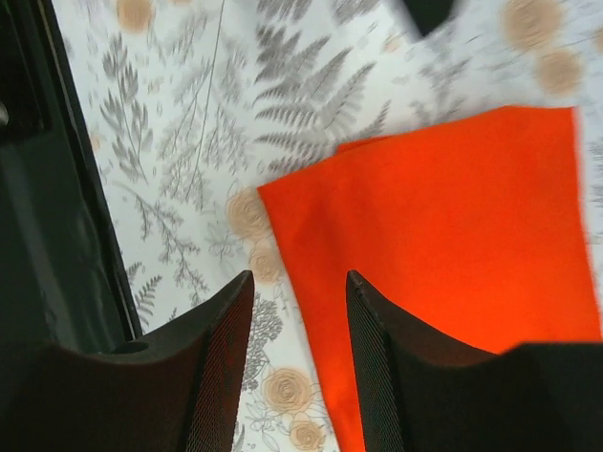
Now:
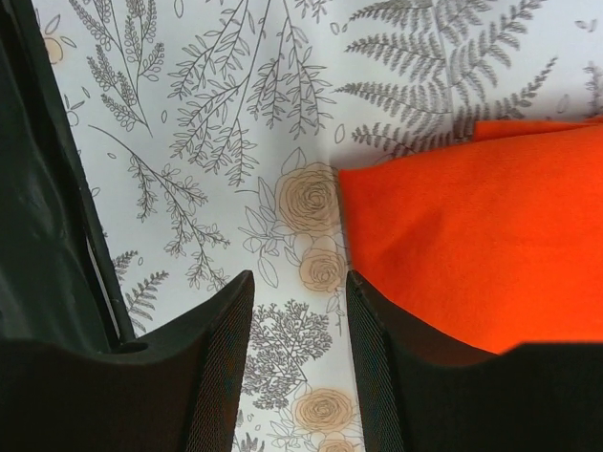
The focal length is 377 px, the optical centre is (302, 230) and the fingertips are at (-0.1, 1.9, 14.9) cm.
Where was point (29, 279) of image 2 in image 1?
[74, 290]
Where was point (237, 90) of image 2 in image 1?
[195, 150]
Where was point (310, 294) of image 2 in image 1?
[259, 285]
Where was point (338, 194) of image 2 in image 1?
[264, 206]
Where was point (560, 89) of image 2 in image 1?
[398, 119]
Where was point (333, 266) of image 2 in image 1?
[272, 260]
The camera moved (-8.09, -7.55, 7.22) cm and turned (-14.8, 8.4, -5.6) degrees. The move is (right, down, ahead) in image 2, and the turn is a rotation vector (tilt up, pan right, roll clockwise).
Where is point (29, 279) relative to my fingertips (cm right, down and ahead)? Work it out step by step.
Match in image 1: (74, 290)
Lens distortion: small
With the camera's turn undone = (74, 290) rotated by (14.8, -8.4, 5.6) degrees = (-10, 165)
Disparity in y = 165 − 279 = -114 px
Pixels from centre = 165 − 230 = -65 px
Depth = (focal length × move down − pixels from centre × move ahead) ÷ disparity = (377 × (-7.55) − (-65) × 7.22) ÷ (-114) = (-2846.35 − (-469.3)) ÷ (-114) = -2377.05 ÷ (-114) = 20.9 cm
Right of the camera ≈ -15.4 cm
Down from the camera ≈ 2.7 cm
From the fingertips = (right, down, depth) − fingertips = (-15.4, 2.7, 20.9) − (-0.1, 1.9, 14.9) = (-15.3, 0.8, 6.0) cm
Is that point where the fingertips would close? no
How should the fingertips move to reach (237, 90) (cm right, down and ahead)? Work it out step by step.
Match in image 1: (195, 150)
Lens distortion: small
With the camera's turn undone = (195, 150) rotated by (14.8, -8.4, 5.6) degrees = (132, 16)
Disparity in x = 132 − 237 = -105 px
Pixels from centre = 132 − 302 = -170 px
Depth = (focal length × move right − pixels from centre × move ahead) ÷ disparity = (377 × (-8.09) − (-170) × 7.22) ÷ (-105) = (-3049.93 − (-1227.4)) ÷ (-105) = -1822.53 ÷ (-105) = 17.4 cm
Right of the camera = (x − centre x) × depth ÷ focal length = (237 − 302) × 17.4 ÷ 377 = -3.0 cm
Down from the camera = (y − centre y) × depth ÷ focal length = (90 − 230) × 17.4 ÷ 377 = -6.5 cm
From the fingertips = (right, down, depth) − fingertips = (-3.0, -6.5, 17.4) − (-0.1, 1.9, 14.9) = (-2.9, -8.4, 2.5) cm
Is that point where the fingertips would close? no
